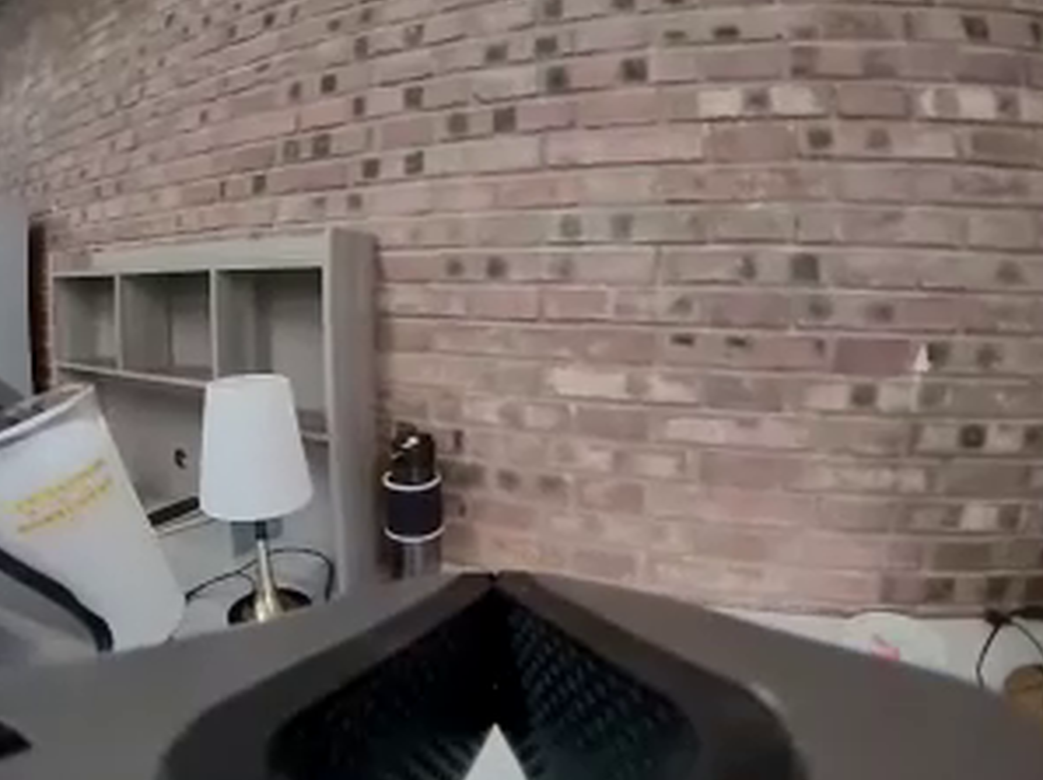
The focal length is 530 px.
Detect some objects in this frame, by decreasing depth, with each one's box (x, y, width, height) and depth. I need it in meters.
grey cubby shelf: [49, 227, 329, 364]; 1.027 m
white table lamp: [200, 374, 115, 245]; 0.638 m

